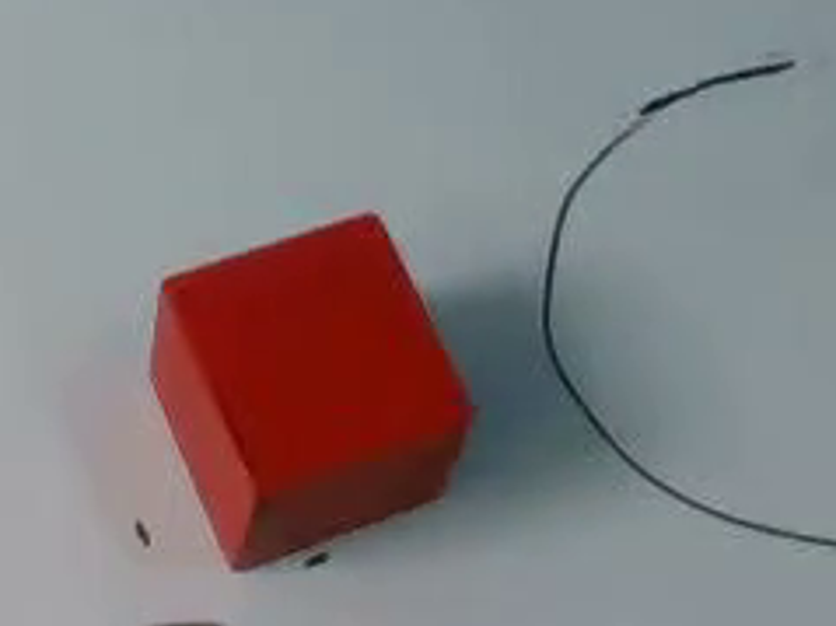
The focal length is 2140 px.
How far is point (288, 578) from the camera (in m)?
0.46
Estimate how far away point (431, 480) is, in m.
0.45
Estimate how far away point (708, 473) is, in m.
0.48
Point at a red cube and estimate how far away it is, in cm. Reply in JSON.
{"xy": [309, 386], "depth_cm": 42.2}
